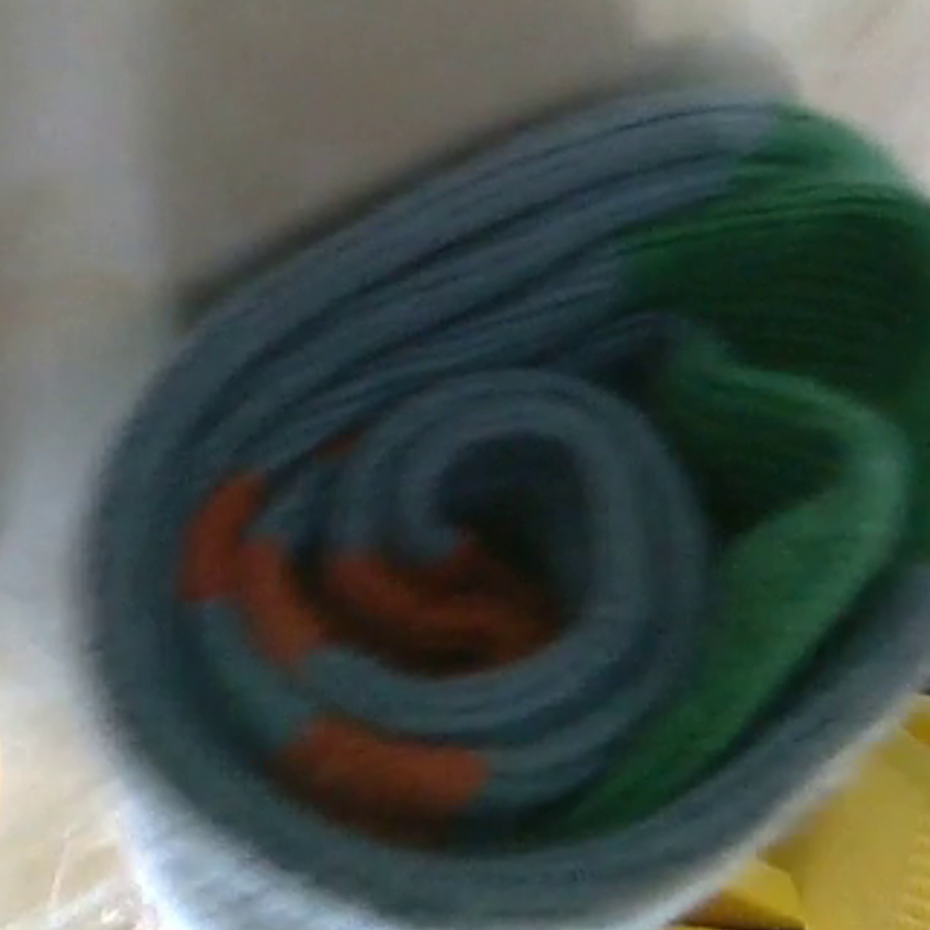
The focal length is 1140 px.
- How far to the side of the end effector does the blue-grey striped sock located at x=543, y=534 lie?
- right: 11 millimeters
